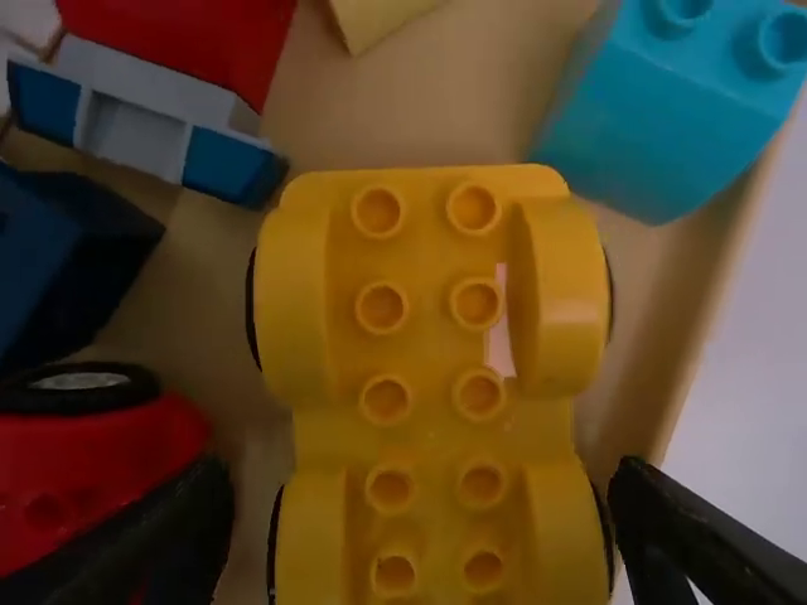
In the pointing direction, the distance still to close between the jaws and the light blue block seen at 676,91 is 0.015 m.
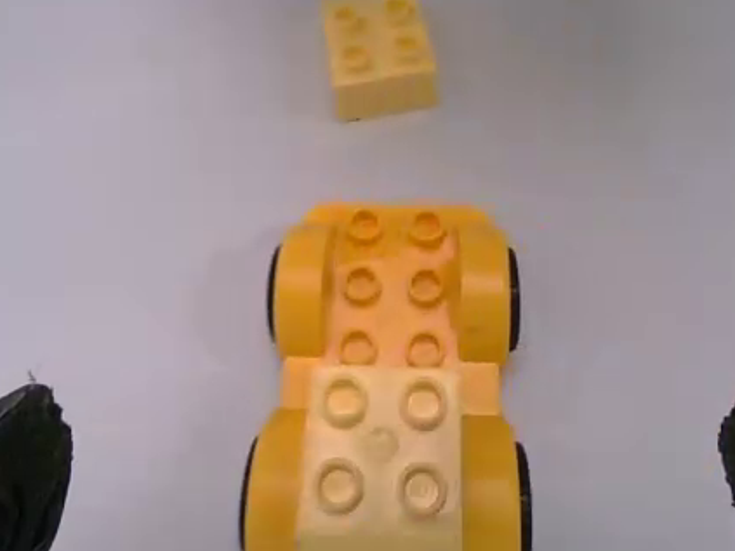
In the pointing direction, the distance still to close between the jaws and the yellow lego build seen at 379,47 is 0.137 m.
